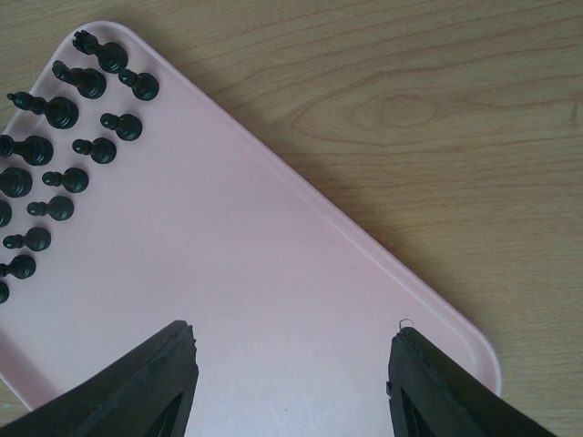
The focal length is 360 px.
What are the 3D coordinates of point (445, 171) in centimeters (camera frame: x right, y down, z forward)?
(7.9, -2.4, 18.2)

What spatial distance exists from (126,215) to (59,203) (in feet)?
0.14

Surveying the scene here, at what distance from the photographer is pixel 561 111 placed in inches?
6.72

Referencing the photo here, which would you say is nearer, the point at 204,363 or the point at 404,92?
the point at 404,92

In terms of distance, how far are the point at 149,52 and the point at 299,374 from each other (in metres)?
0.20

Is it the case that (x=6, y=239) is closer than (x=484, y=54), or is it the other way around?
(x=484, y=54)

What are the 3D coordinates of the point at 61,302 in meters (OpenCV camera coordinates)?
(-0.149, 0.055, 0.228)

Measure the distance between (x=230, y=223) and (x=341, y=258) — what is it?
6.5 cm

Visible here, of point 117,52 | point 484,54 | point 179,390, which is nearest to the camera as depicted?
point 179,390

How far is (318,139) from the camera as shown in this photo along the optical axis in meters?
0.19

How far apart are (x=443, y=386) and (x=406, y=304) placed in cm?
13.0

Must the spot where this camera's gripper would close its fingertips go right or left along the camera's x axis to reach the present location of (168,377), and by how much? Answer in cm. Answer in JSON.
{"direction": "left", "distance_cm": 2.7}

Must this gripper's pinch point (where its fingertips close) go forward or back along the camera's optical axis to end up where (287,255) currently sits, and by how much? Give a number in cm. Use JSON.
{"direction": "forward", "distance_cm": 10.2}

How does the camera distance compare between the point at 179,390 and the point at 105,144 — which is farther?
the point at 105,144

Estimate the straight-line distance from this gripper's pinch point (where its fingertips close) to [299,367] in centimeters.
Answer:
11.6

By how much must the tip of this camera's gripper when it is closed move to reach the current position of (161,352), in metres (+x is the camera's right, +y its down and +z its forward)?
(-0.027, -0.007, -0.025)

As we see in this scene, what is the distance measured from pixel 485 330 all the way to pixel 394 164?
9.7 cm

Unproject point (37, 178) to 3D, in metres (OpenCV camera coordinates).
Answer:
(-0.163, -0.025, 0.227)

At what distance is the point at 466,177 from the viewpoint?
0.592 feet

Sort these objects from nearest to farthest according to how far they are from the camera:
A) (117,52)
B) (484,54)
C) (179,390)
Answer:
(179,390), (484,54), (117,52)

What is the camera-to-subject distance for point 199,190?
0.676 ft

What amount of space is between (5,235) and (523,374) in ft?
1.05

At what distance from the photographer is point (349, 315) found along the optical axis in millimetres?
193

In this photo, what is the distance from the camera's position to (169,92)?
206 millimetres

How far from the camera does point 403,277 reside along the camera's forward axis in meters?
0.18

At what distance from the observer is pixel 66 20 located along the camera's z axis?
0.22 metres

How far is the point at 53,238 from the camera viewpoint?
0.744 feet
